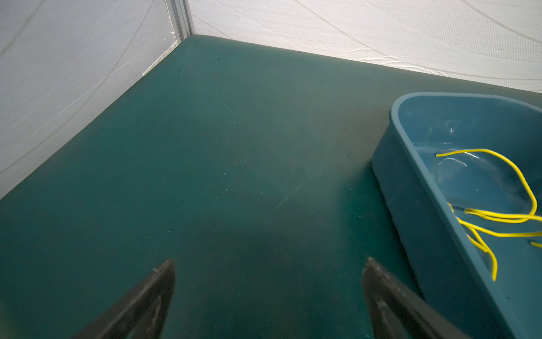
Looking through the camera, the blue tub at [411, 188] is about 14.1 centimetres away.
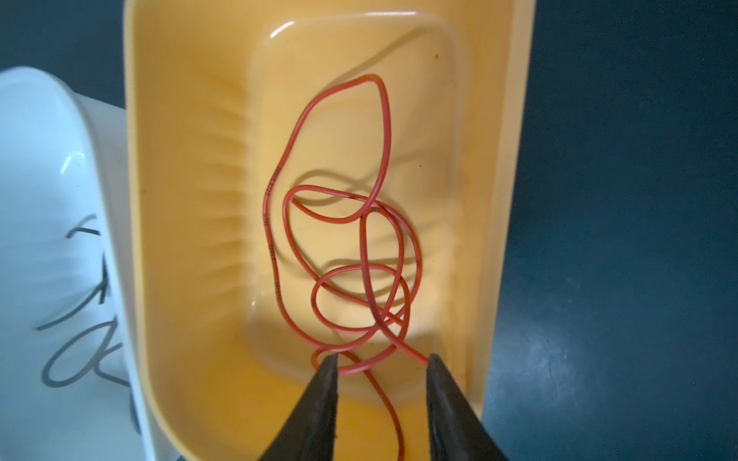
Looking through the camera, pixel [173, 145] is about 13.1 centimetres away.
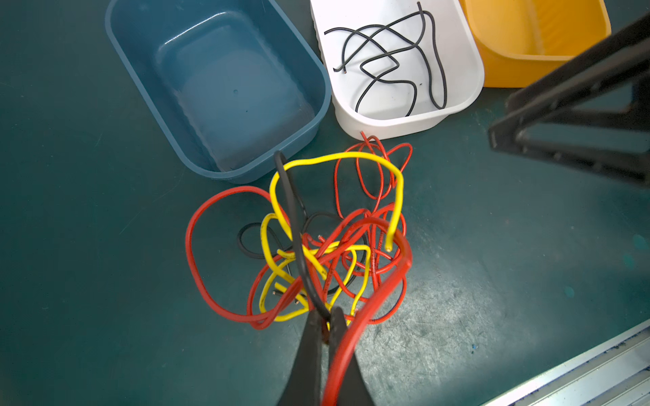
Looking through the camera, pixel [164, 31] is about 29.2 centimetres away.
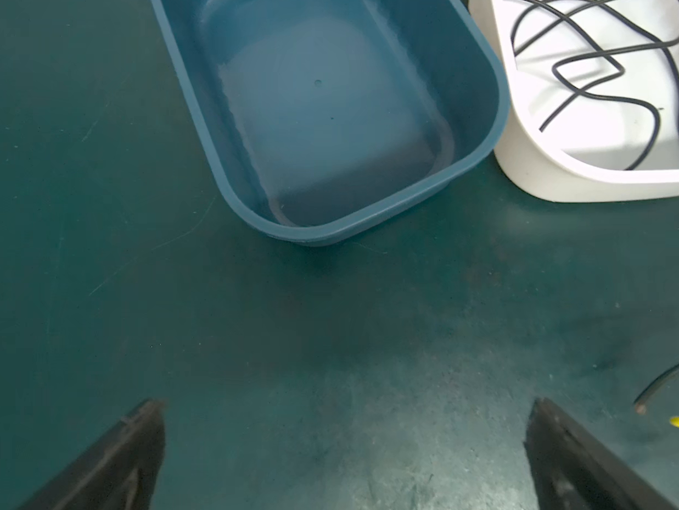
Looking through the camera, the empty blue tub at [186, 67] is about 20.5 centimetres away.
